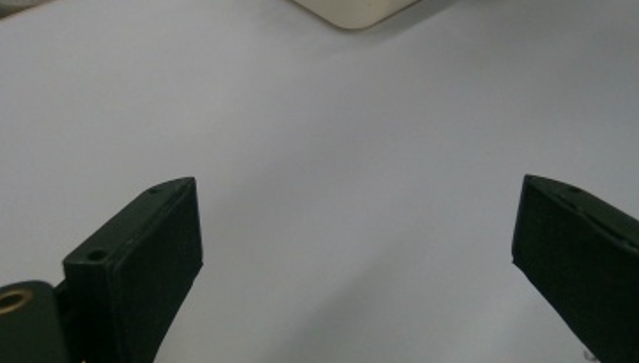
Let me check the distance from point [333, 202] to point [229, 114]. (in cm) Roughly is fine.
9cm
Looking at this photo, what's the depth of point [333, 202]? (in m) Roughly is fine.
0.19m
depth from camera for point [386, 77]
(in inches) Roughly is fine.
9in
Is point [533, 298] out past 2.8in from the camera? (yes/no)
yes
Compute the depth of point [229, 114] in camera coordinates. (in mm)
233mm
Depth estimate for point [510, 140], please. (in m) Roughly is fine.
0.20m
